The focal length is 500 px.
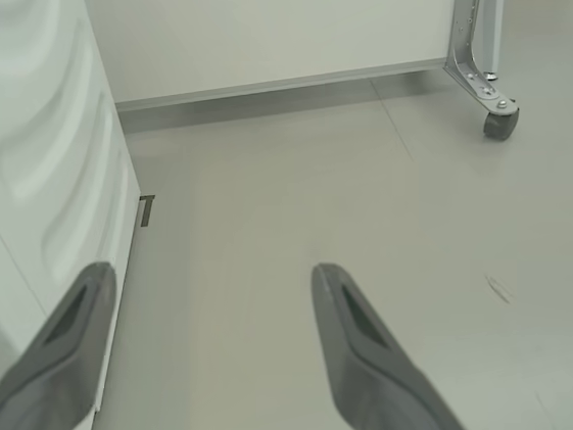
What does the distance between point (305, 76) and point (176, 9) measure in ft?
0.949

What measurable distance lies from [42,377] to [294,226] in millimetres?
740

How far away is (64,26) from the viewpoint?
0.576 m

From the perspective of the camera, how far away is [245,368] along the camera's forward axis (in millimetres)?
584

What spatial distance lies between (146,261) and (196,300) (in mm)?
132

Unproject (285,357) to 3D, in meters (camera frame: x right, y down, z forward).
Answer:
(-0.002, 0.172, 0.595)

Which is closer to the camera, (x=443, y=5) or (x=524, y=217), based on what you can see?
(x=524, y=217)

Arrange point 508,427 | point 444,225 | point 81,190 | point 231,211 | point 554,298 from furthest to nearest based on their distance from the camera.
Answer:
point 231,211
point 444,225
point 554,298
point 81,190
point 508,427

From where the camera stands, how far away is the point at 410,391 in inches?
3.26

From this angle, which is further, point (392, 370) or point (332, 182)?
point (332, 182)

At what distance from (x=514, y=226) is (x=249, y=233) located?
1.230ft

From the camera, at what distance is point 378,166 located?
0.933 meters

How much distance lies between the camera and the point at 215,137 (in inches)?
43.28

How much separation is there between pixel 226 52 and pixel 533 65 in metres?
0.664

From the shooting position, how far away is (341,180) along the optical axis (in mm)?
911

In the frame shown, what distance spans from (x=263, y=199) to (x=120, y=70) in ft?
1.406

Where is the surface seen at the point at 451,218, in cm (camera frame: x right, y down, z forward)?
(23.8, 0.8, 79.6)

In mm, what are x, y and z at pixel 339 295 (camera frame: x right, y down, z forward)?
(10, 17, 105)

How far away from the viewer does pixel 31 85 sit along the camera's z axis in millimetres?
456

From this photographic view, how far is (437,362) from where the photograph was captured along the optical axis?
1.905 ft

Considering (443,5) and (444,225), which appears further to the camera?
(443,5)

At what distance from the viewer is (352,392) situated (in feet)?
0.295

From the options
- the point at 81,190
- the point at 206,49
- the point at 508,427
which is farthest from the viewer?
the point at 206,49
